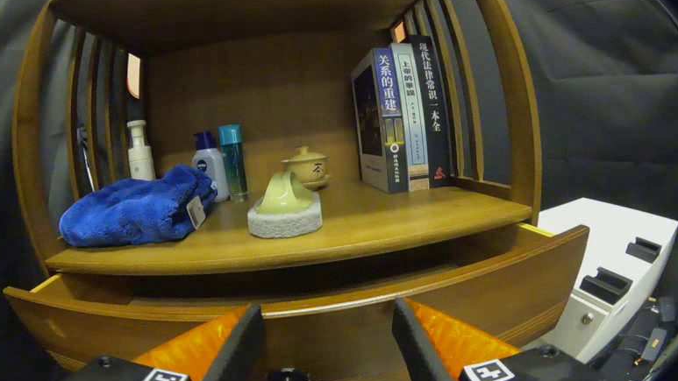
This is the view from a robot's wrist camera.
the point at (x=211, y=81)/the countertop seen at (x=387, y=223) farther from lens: The point at (x=211, y=81)
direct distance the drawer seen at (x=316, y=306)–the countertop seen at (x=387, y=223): 0.16 meters
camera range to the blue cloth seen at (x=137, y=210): 0.24 meters
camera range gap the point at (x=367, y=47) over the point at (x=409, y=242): 0.32 meters
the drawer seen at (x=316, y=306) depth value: 0.14 meters
